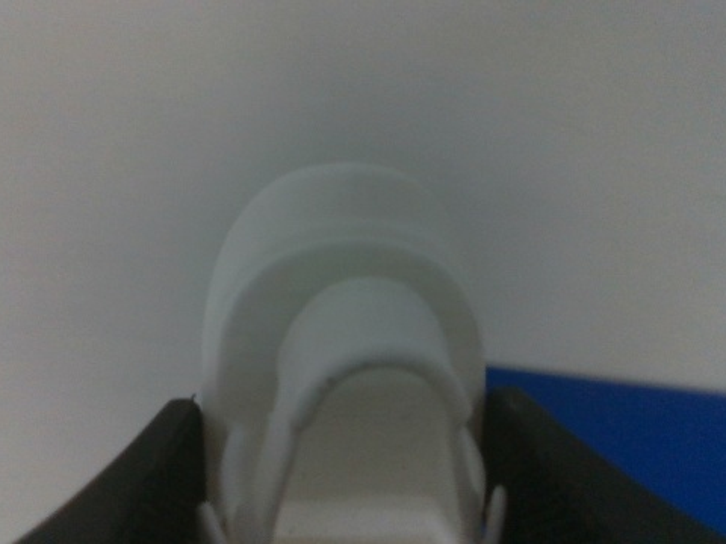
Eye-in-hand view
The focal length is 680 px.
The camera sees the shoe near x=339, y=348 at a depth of 12 cm.
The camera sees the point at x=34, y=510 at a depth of 16 cm.
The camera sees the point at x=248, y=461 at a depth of 12 cm.
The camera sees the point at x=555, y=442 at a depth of 10 cm.
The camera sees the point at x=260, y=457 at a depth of 12 cm.
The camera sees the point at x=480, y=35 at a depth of 14 cm.
